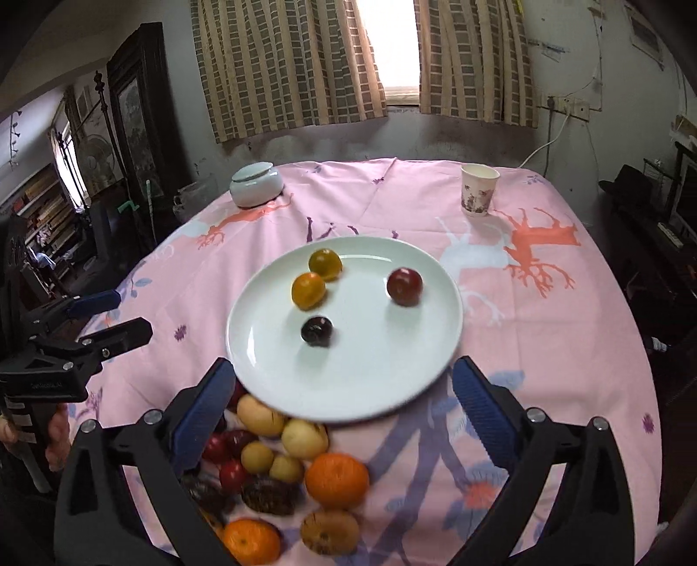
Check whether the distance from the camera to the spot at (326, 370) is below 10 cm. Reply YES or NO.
NO.
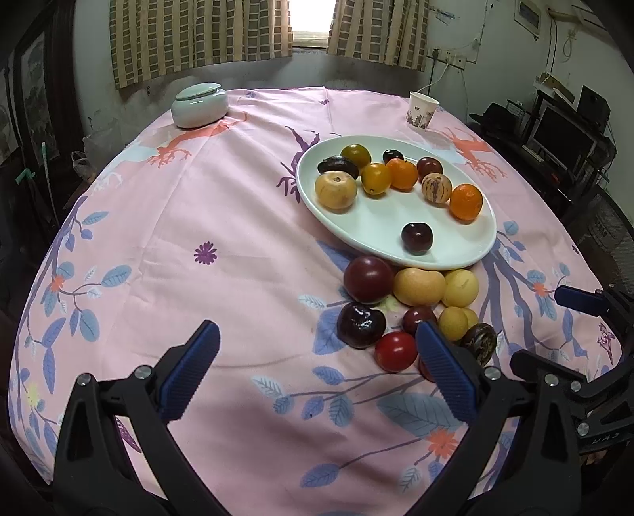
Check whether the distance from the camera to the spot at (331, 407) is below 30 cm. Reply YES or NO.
YES.
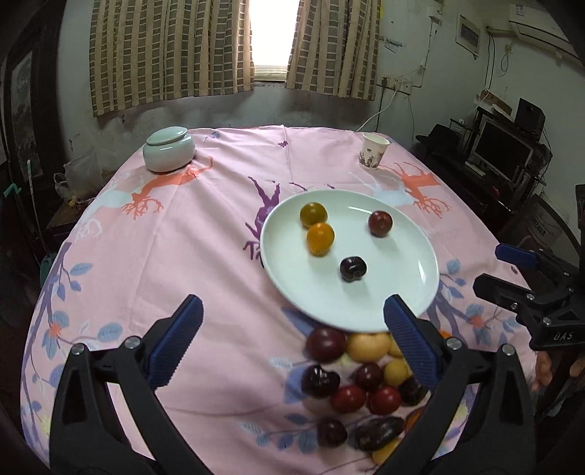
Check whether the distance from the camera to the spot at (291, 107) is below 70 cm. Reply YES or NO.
NO.
